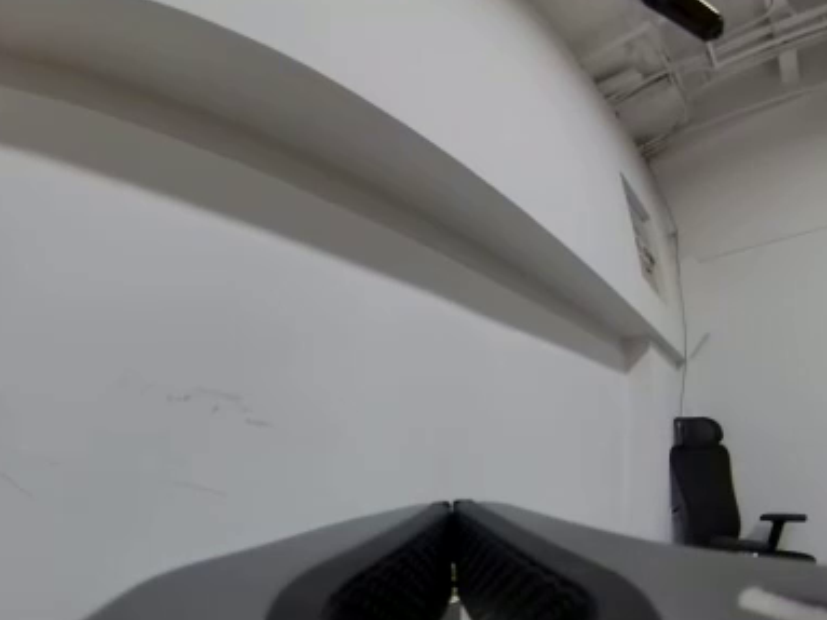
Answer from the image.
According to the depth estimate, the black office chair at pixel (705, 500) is 1205 millimeters from the camera.
